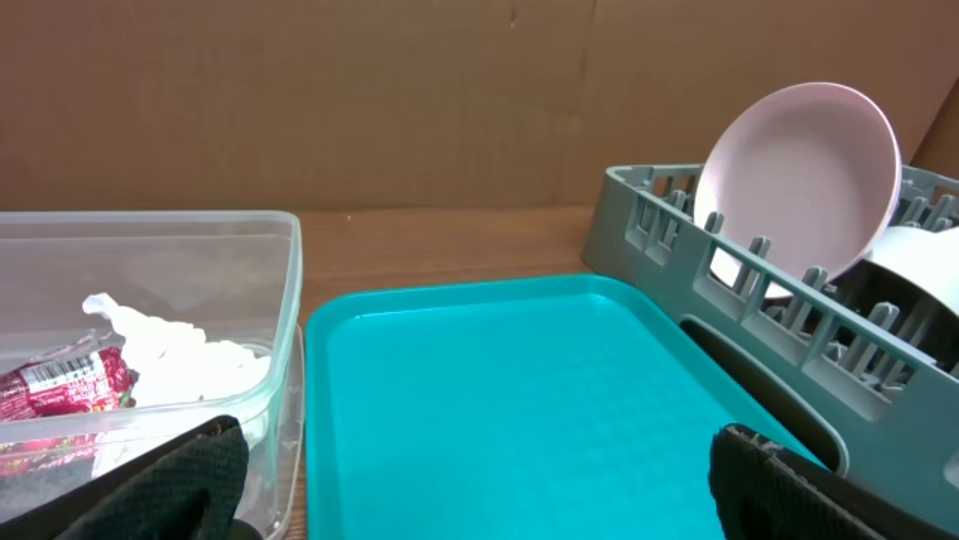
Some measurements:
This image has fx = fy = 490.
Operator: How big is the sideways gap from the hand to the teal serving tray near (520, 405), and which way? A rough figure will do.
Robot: Right 3 cm
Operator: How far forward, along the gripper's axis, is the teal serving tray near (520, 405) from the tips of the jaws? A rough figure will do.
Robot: 19 cm
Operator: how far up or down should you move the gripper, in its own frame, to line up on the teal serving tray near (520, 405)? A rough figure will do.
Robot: Down 16 cm
